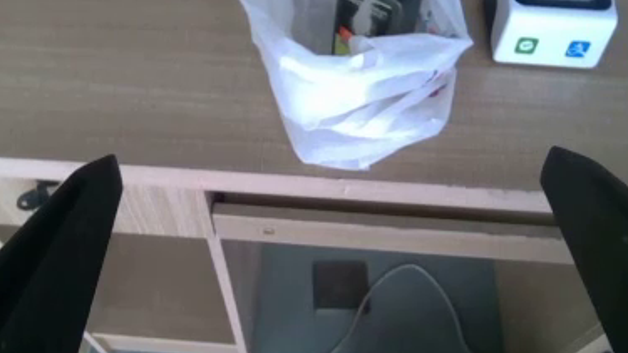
Would you say the bag seen at (354, 67) or the surface at (216, 241) is farther from the camera? Return JSON. Answer: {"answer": "surface at (216, 241)"}
What's the camera depth reading for the surface at (148, 352) (millimeters)? No need to be exact. Return JSON. Answer: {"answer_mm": 1063}
How much extra distance from the camera does the surface at (102, 338) have compared with the surface at (171, 9) (millimeters)? No need to be exact. Return JSON. Answer: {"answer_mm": 417}
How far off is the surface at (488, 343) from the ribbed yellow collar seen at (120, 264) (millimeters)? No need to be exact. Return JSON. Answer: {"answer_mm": null}
